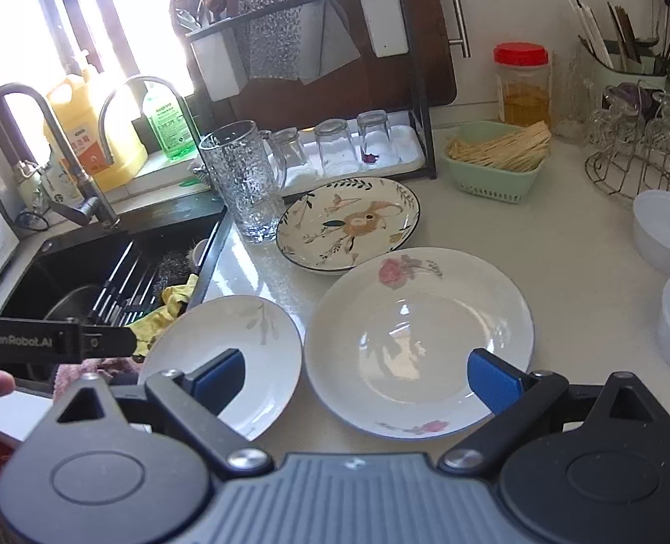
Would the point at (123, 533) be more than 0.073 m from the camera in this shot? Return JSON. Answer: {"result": false}
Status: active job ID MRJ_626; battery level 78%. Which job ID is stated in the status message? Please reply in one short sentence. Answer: The stated job ID is MRJ_626.
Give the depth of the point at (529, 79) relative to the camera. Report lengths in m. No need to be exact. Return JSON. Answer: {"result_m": 0.46}
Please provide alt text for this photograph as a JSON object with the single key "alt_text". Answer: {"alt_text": "A two-fingered gripper with blue pads in front of plates on a kitchen counter, with a dark sink and drinking glasses nearby."}
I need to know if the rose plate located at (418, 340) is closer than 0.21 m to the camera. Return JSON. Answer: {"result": false}
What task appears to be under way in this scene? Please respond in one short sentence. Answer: The gripper appears to be handling or arranging dishes on a kitchen counter beside a sink.
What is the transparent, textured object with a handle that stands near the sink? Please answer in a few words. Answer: A glass mug
